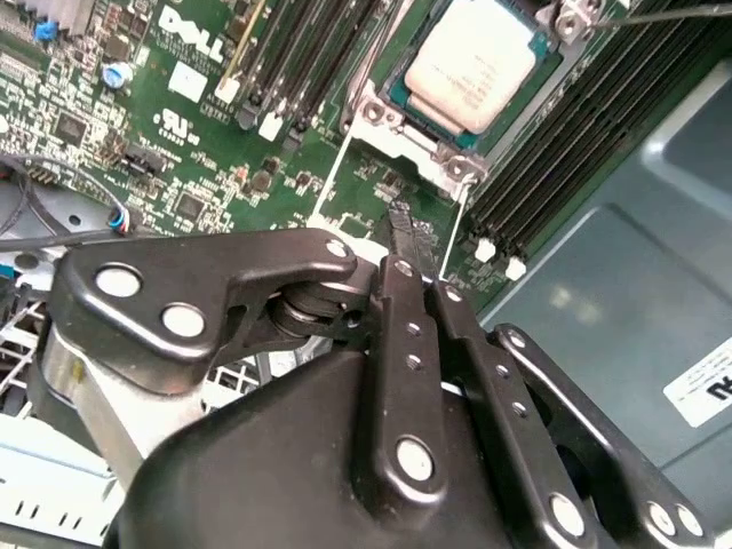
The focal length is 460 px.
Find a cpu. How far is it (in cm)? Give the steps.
Pixel: (475, 64)
Edges: (423, 32), (512, 99)
Apparent span = √((512 − 423)² + (99 − 32)²) = 111 px
Physical span ≈ 4.6 cm
Distance = focal length × physical span / apparent span = 460 × 4.6 / 111 = 19.1 cm
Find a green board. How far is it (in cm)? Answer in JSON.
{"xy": [205, 127], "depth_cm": 19.9}
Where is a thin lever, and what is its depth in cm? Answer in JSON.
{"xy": [665, 16], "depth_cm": 14.9}
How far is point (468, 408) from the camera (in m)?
0.09
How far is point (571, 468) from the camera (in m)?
0.10
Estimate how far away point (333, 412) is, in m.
0.07
